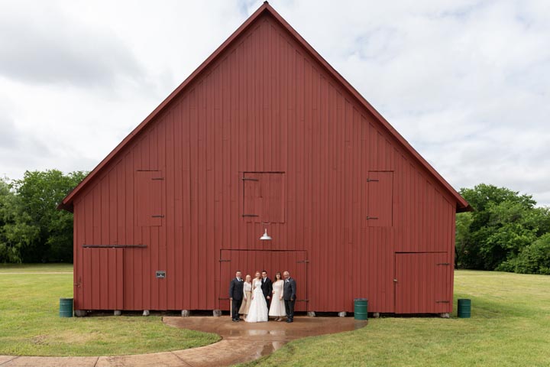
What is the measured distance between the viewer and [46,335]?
11.3 m

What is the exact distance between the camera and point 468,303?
1440 centimetres

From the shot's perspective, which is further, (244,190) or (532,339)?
(244,190)

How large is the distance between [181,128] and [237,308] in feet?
21.9

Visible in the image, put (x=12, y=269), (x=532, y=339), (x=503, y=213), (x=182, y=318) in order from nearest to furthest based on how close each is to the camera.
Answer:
(x=532, y=339) < (x=182, y=318) < (x=12, y=269) < (x=503, y=213)

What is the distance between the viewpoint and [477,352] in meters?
9.52

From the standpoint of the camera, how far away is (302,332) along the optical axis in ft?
39.5

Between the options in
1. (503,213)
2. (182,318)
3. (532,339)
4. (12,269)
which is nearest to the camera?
(532,339)

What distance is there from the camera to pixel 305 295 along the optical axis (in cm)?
1435

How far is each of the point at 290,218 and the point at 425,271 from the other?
5.17 metres

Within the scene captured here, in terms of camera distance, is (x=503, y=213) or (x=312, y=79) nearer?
(x=312, y=79)

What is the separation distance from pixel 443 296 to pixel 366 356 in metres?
6.49

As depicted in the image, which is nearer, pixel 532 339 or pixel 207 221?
pixel 532 339

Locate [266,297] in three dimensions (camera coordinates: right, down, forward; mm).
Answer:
(-278, 3964, 13938)

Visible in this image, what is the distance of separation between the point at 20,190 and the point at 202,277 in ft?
164

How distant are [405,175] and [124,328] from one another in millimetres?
10676

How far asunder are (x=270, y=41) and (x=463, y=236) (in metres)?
45.5

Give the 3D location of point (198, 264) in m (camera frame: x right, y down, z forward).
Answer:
(-2.73, 2.92, 14.41)

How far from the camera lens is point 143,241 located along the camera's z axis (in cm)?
1444

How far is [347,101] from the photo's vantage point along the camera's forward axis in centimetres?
1468

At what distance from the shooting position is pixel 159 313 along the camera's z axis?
14508mm

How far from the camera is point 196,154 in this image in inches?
576

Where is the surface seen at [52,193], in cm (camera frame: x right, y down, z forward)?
(-3067, 132, 5531)
